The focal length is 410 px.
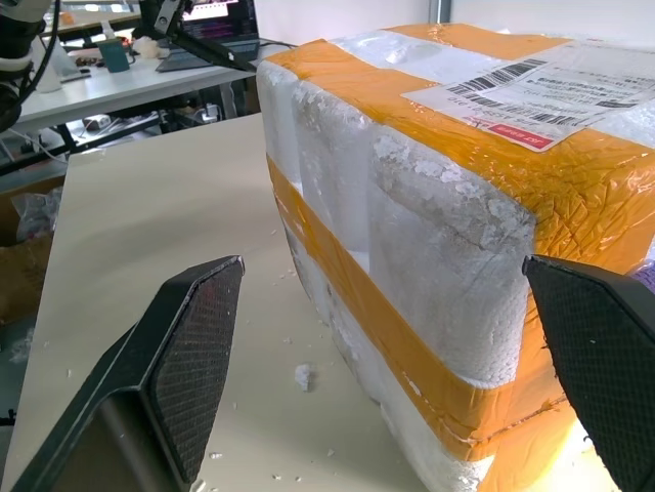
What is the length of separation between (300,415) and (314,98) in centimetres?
20.1

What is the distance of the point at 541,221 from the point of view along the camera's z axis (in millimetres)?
96

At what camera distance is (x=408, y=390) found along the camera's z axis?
18.2 centimetres

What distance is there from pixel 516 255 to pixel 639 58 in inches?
5.21

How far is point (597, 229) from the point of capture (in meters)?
0.10

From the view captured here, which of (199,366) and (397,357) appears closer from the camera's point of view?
(199,366)

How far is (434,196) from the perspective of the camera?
0.11 metres

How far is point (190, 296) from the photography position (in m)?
0.07

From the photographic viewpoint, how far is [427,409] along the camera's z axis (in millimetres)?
169

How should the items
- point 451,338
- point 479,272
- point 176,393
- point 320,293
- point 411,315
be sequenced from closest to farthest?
point 176,393 → point 479,272 → point 451,338 → point 411,315 → point 320,293

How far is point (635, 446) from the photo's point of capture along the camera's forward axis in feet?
0.21

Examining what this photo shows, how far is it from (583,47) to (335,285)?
6.93 inches

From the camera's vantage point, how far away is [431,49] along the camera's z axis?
21.9 centimetres

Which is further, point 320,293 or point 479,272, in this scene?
point 320,293

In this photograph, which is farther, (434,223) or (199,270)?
(434,223)

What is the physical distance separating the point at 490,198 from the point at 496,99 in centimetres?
6.7

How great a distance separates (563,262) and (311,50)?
0.696ft

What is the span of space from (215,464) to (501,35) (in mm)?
304

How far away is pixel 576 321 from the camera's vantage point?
8.0 centimetres

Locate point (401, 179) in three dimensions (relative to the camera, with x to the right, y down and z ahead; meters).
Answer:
(0.024, -0.021, 0.127)

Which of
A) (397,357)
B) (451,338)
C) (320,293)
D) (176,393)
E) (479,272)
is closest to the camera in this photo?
(176,393)

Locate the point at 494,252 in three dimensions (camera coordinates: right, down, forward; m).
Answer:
(0.043, 0.002, 0.102)

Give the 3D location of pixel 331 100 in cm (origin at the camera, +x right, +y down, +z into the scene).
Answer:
(0.3, -6.3, 17.5)
